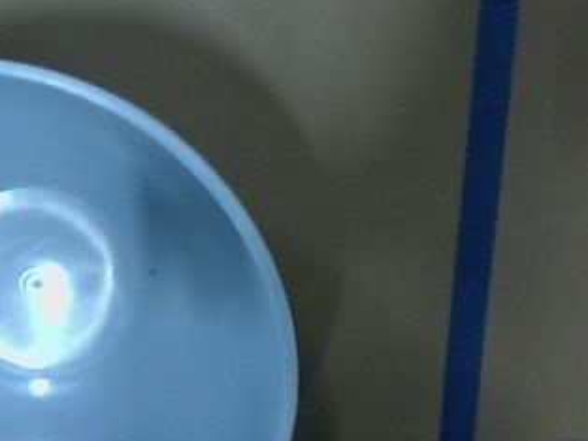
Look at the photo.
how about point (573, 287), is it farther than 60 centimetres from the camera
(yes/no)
no
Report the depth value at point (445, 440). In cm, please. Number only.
25.3
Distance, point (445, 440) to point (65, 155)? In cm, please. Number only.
13.2
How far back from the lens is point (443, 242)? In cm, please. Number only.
23.6
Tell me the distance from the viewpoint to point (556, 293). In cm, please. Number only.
24.1
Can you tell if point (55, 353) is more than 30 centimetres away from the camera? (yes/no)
no
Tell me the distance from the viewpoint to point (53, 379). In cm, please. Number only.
23.6
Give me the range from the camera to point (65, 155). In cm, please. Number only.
21.1
